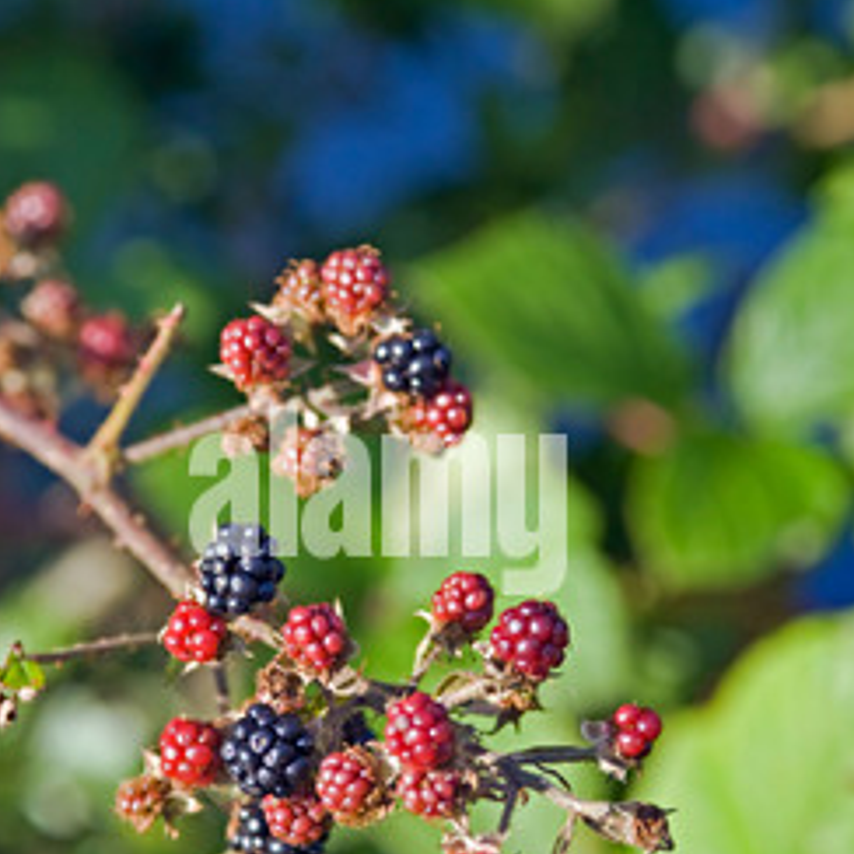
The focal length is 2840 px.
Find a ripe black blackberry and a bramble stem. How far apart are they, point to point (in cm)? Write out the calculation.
Ripe black blackberry: at (267, 754), depth ≈ 49.3 cm
Bramble stem: at (134, 390), depth ≈ 54.7 cm
Difference in the image plane ≈ 7.2 cm
Depth difference = 54.7 − 49.3 = 5.4 cm
Straight-line distance = √(difference in the image plane² + depth difference²) = √(7.2² + 5.4²) = 9.0 cm
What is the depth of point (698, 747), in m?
0.800
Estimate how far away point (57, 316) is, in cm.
61.4
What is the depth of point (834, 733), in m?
0.788
